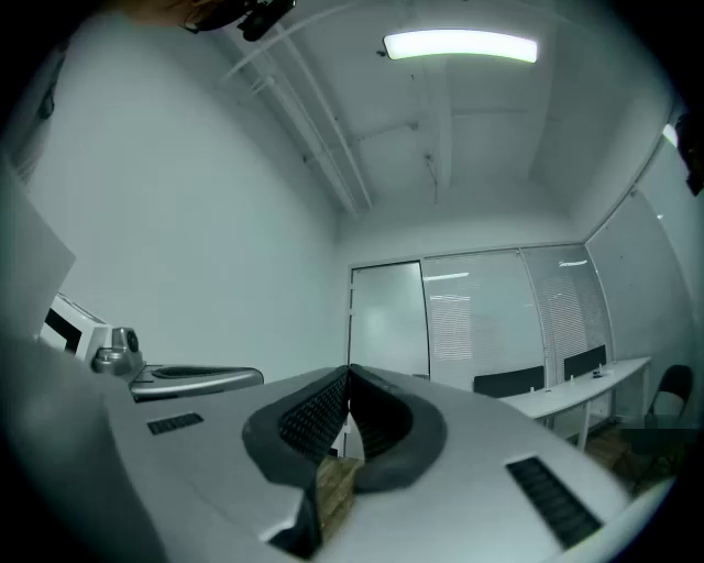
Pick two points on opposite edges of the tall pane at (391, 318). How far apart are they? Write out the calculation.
Real size: about 90.0 cm
Edges: (350, 318), (426, 318)
Size in the image = 426 - 350 = 76 px
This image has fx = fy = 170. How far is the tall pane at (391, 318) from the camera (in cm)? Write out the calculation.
Depth = focal length * real size / size in the image = 170 * 90.0 / 76 = 201.3 cm
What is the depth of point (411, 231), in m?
2.157
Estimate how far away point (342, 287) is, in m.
2.222
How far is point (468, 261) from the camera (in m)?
1.739
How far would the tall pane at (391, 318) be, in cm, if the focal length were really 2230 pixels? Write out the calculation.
Depth = focal length * real size / size in the image = 2230 * 90.0 / 76 = 2640.8 cm
